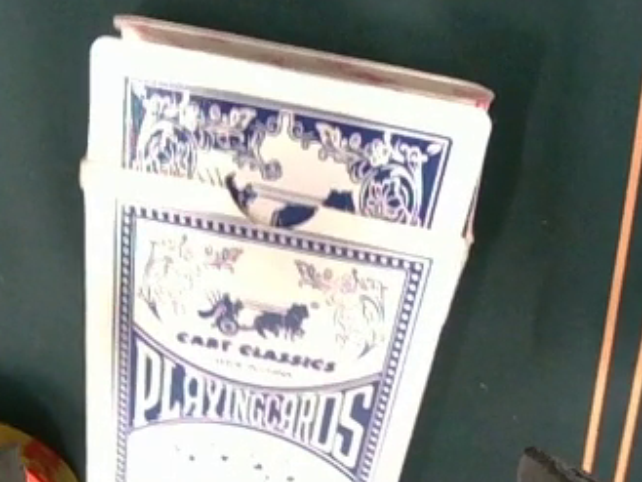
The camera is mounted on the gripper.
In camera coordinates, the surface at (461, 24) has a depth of 142 mm.
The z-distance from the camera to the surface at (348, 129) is 134 mm.
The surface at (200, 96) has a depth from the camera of 135 mm.
